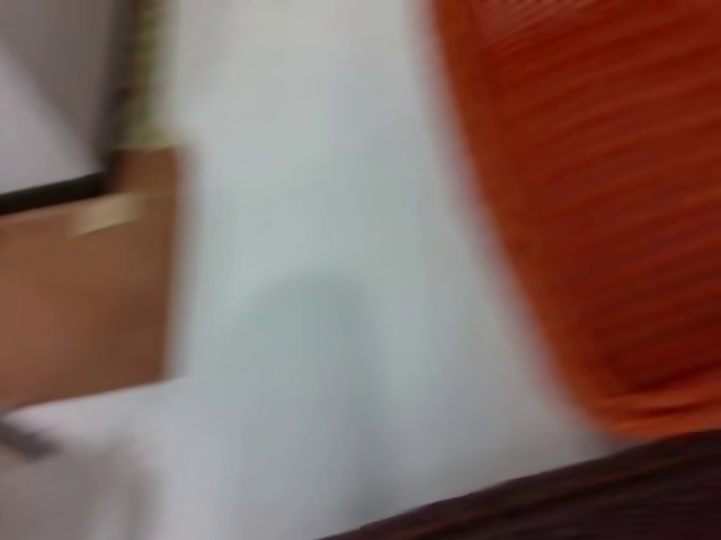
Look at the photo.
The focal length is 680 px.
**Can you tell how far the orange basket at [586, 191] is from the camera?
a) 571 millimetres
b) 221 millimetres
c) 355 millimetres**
c

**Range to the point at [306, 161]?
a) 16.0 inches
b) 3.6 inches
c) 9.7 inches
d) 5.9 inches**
a

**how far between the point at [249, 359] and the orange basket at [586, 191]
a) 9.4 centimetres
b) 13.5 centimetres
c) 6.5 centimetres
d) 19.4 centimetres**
d

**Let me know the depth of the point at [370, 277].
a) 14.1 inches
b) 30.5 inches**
a

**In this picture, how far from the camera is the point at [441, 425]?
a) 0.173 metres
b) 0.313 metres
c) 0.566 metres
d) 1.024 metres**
b

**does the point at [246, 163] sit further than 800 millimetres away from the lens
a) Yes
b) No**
b

